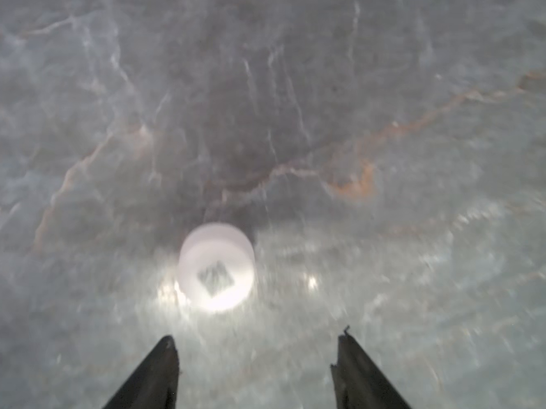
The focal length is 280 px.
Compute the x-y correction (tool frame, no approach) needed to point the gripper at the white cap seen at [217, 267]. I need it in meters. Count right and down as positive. -0.014, -0.023
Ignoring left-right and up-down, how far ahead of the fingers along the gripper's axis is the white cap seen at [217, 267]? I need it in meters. 0.015
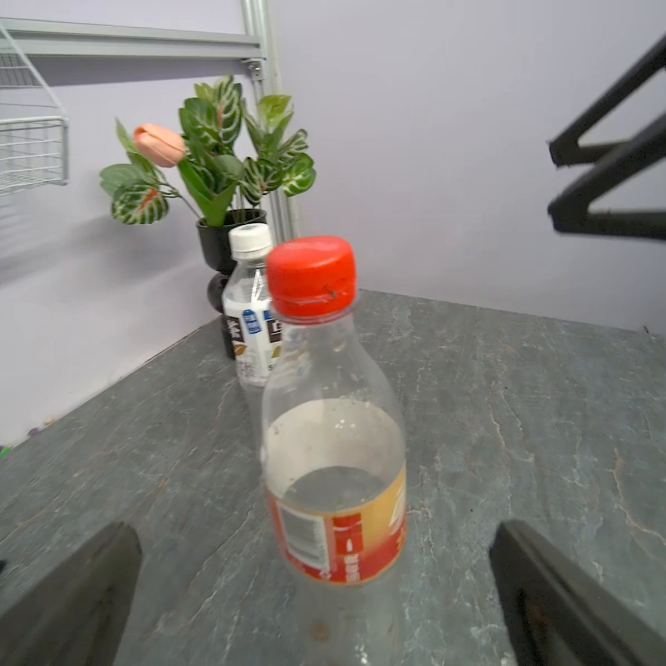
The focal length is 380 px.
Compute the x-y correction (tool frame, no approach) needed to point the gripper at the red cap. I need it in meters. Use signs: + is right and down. 0.001, -0.050
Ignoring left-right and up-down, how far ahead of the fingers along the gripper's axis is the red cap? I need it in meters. 0.046
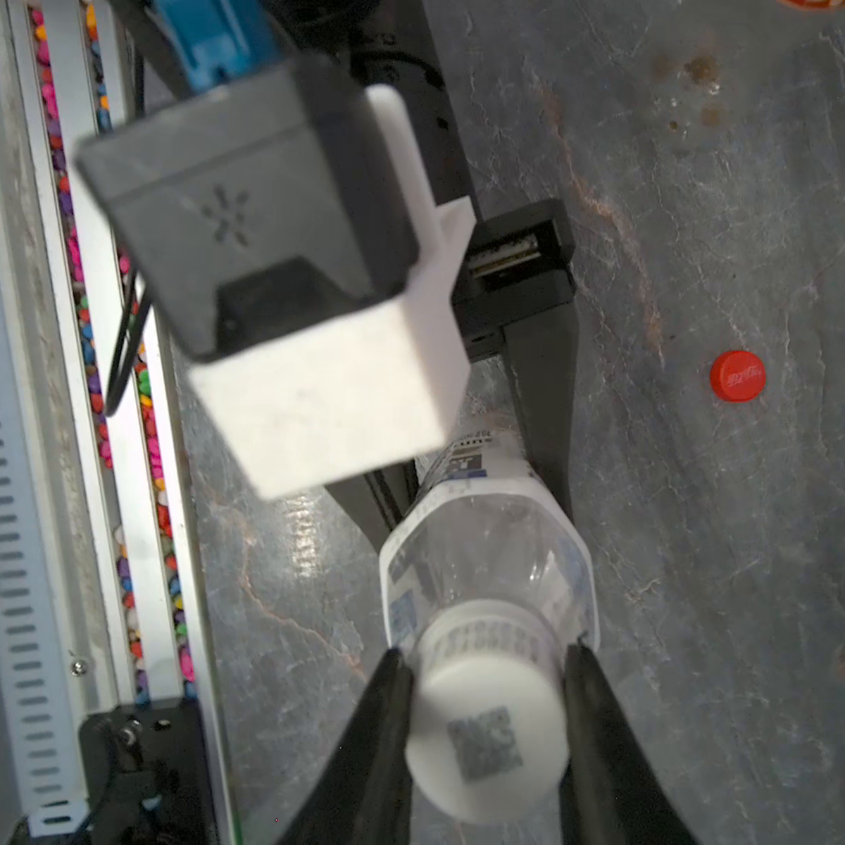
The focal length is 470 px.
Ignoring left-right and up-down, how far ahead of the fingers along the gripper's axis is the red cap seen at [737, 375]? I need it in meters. 0.200
